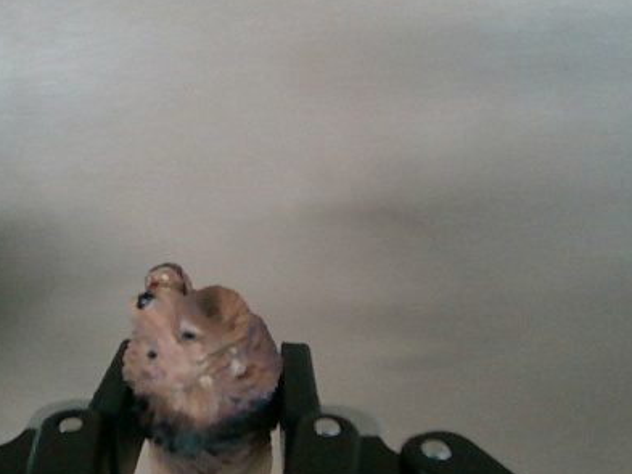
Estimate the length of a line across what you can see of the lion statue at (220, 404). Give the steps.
Actual size ≈ 2.7 cm
Edge pixels: (140, 404), (270, 404)
Size in the image = 270 - 140 = 130 px
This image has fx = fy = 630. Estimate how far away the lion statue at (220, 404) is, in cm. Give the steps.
Distance from the camera = focal length * actual size / size in the image = 630 * 2.7 / 130 = 13.1 cm
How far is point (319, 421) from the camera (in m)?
0.120
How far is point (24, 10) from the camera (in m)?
0.283
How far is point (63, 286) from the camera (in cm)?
30.6
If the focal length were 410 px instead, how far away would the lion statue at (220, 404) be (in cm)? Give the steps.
Distance from the camera = focal length * actual size / size in the image = 410 * 2.7 / 130 = 8.5 cm
